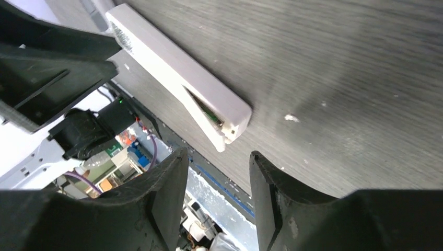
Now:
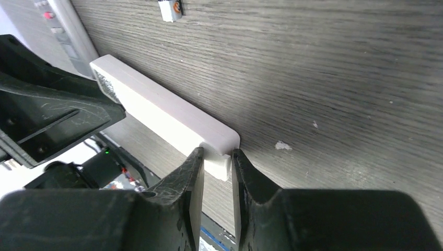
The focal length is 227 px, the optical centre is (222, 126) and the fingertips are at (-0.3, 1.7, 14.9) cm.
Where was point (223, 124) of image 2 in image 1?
[236, 96]
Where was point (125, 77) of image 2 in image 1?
[143, 33]
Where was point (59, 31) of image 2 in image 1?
out of view
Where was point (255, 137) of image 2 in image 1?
[266, 107]
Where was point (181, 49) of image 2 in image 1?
[199, 16]
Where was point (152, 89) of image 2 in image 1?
[170, 51]
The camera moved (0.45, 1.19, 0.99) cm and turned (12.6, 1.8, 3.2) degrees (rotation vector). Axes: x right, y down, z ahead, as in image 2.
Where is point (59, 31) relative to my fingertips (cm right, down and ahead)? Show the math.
Same point in image 1: out of view, so can't triangulate
Depth by eye: about 21.7 cm
Right of the camera: about -15.8 cm
Down from the camera: about -9.2 cm
From the fingertips = (right, down, depth) - fingertips = (-15.8, -9.2, 21.7) - (-0.3, 1.7, 14.9) = (-15.5, -10.9, 6.8) cm
Would closing now pinch that exact spot? no
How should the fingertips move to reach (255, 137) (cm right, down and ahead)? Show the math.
Same point in image 1: (266, 107)
Lens distortion: small
Corrected for the turn = (266, 107) rotated by (-12.6, -1.8, -3.2) degrees = (259, 155)
Disparity in y = 155 - 137 = 18 px
Pixels from centre = 155 - 126 = 29 px
Depth = (focal length * move down - pixels from centre * move ahead) / disparity = (227 * 1.19 - 29 * 0.99) / 18 = (270.13 - 28.71) / 18 = 241.42 / 18 = 13.4 cm
Right of the camera = (x - centre x) * depth / focal length = (255 - 222) * 13.4 / 227 = 1.9 cm
Down from the camera = (y - centre y) * depth / focal length = (137 - 126) * 13.4 / 227 = 0.6 cm
From the fingertips = (right, down, depth) - fingertips = (1.9, 0.6, 13.4) - (-0.3, 1.7, 14.9) = (2.2, -1.1, -1.5) cm
Would closing now pinch that exact spot? no
